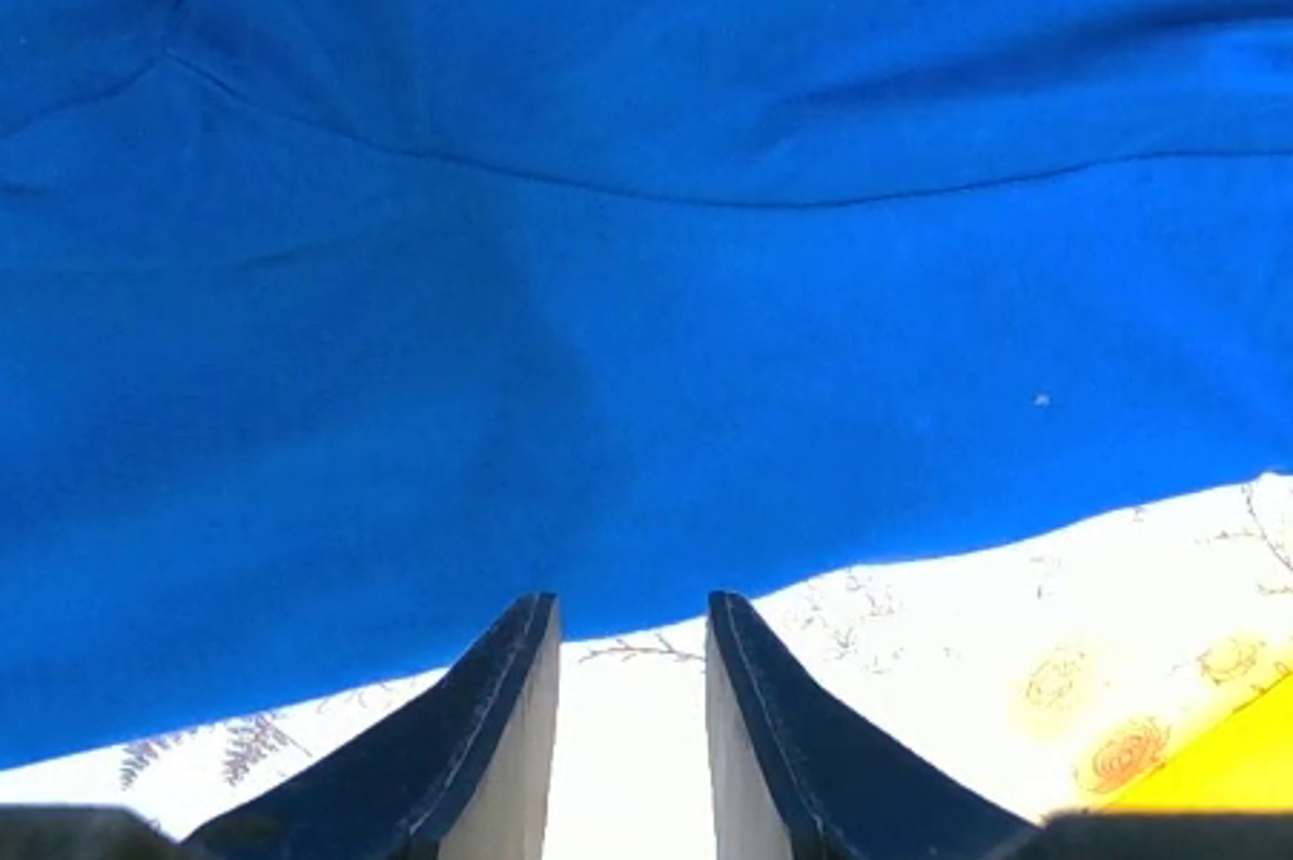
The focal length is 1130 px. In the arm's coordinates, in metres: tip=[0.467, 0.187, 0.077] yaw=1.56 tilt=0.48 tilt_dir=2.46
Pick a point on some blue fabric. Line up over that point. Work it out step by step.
Blue fabric: at (316, 213)
Spot straight below the gripper: (548, 461)
Error right in the image ≈ -0.031 m
Error up in the image ≈ 0.046 m
Image right, in the arm's axes = (cos(yaw), sin(yaw)) = (cos(1.56), sin(1.56)) = (0.011, 1.000)
Image up, in the arm's axes = (-sin(yaw), cos(yaw)) = (-1.000, 0.011)
Move = error right × image right + error up × image up = -0.031 × (0.011, 1.000) + 0.046 × (-1.000, 0.011) = (-0.046, -0.030) m
New position = tip + move = (0.467, 0.187) + (-0.046, -0.030) = (0.421, 0.157) m
Length of the move = √((-0.046)² + (-0.030)²) = 0.055 m
Lined up already (within 0.02 m)? 0.055 ≥ 0.02, so no
